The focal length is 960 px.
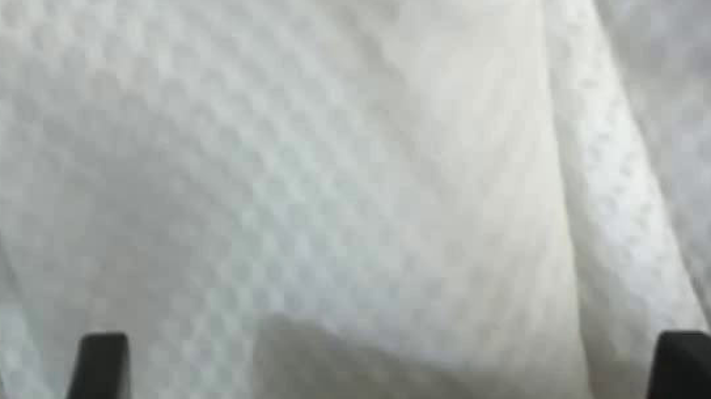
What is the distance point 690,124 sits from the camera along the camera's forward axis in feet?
0.551

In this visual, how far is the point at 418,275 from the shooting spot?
17.9cm

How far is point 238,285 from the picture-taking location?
0.194 metres

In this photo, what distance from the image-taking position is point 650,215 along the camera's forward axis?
178mm

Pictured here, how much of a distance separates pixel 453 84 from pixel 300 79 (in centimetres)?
2.7

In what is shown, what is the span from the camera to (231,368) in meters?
0.203

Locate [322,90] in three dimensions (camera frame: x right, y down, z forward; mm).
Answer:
(-6, -19, 173)

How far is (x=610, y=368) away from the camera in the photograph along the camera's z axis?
19.3 cm

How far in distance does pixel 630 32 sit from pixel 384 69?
0.131ft

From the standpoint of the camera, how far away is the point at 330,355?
19.2cm

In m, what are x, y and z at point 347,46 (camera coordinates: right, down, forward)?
(-0.002, -0.026, 0.169)

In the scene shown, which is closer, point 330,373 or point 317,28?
point 317,28

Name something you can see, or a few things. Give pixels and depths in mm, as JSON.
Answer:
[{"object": "bag-side towel", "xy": [262, 158], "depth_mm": 180}]

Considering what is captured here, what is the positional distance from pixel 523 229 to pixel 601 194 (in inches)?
0.59

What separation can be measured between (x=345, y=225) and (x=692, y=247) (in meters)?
0.060

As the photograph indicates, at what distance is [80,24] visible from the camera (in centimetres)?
17.8
